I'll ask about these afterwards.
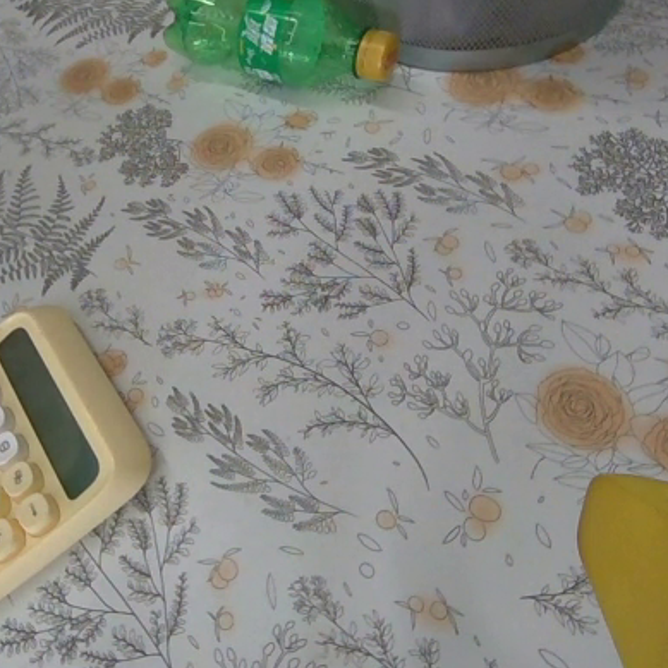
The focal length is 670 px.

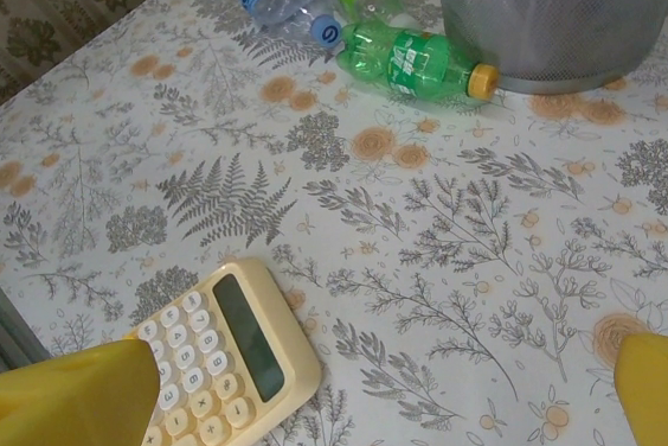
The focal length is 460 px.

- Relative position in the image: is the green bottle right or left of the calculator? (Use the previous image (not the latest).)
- Right
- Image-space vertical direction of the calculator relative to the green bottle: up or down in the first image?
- Down
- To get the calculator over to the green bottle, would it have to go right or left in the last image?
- Right
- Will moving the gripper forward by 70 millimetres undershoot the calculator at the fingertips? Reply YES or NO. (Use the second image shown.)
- YES
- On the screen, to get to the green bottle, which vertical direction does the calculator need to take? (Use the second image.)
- Up
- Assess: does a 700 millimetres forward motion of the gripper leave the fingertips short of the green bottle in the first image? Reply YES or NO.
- NO
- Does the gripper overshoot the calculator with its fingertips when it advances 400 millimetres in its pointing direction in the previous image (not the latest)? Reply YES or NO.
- YES
